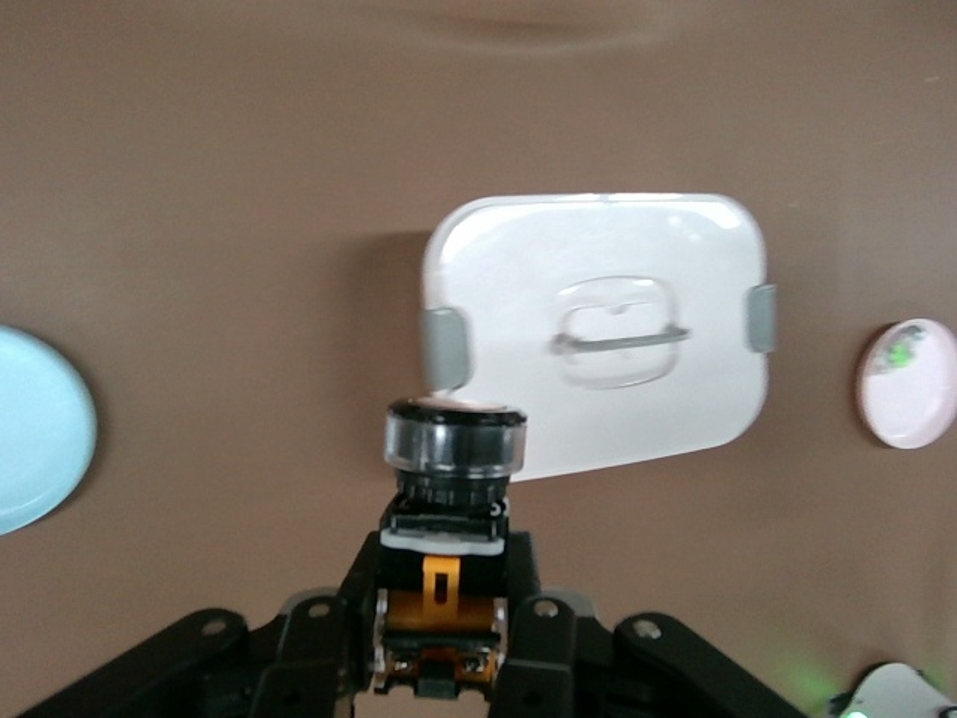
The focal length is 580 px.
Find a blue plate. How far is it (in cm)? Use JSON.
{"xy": [48, 415], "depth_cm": 51.5}
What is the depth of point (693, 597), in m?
0.744
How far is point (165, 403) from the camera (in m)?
0.545
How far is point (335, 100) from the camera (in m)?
0.568
